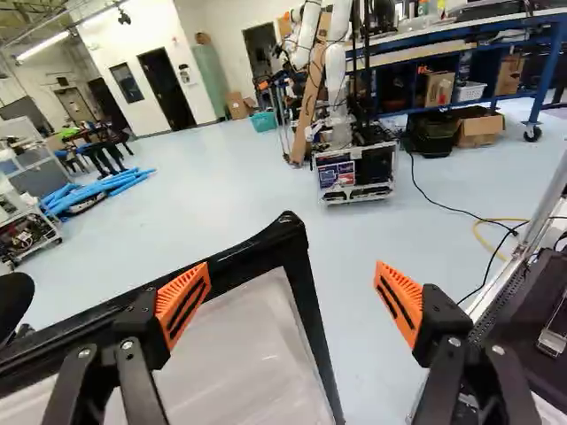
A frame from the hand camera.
Query: Checking: how far is the point at (171, 24) from my camera right now? Tell me briefly.
Result: Maybe 17.7ft.
Query: Checking: how far is the point at (328, 300) from my camera right now? Tell me briefly.
Result: Maybe 3.4ft.
Query: Checking: how far is the point at (457, 98) from my camera right now? Tell me briefly.
Result: Maybe 6.1ft.
Query: Checking: how far is the point at (386, 298) from my camera right now? Tell me briefly.
Result: Maybe 0.5ft.
Query: Checking: how far is the point at (108, 260) from my camera right now? Tell me briefly.
Result: Maybe 5.5ft.
Query: Checking: how far is the point at (433, 29) from my camera right now? Tell me briefly.
Result: Maybe 5.2ft.
Query: I want to know how far the point at (164, 148) is from the camera. Tell me briefly.
Result: It's about 16.5ft away.
